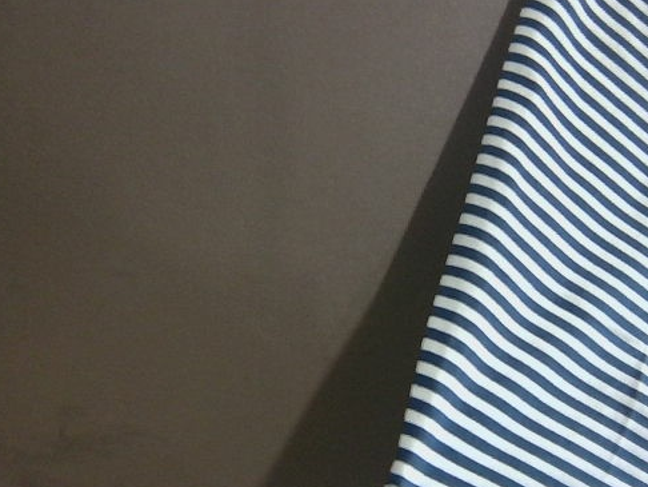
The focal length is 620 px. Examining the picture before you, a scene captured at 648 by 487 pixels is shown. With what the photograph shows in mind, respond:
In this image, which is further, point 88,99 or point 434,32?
point 434,32

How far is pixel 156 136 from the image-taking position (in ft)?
0.564

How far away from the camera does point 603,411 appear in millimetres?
203

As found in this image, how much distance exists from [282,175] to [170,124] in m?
0.034

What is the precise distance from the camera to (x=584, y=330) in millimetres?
203

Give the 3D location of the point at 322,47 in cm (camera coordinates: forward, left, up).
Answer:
(18.3, 0.1, 5.7)

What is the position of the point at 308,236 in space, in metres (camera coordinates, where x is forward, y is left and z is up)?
(0.181, 0.004, 0.002)

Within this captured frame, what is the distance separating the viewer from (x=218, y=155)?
6.91 inches

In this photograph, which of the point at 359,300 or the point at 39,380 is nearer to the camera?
the point at 39,380

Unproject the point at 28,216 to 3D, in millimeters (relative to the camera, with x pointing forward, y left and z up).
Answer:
(164, 78, 7)

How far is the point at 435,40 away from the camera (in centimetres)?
19.2

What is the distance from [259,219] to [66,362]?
6.5cm

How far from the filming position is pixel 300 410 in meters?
0.180

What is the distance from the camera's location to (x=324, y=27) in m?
0.183

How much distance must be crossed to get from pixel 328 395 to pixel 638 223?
0.128 meters

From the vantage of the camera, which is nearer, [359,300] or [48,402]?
[48,402]

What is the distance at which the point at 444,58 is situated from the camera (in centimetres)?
19.3

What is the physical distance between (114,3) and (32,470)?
0.414 feet

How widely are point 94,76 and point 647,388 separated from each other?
0.202 metres

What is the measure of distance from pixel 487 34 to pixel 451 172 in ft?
0.150

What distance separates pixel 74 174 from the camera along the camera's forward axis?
0.167 meters
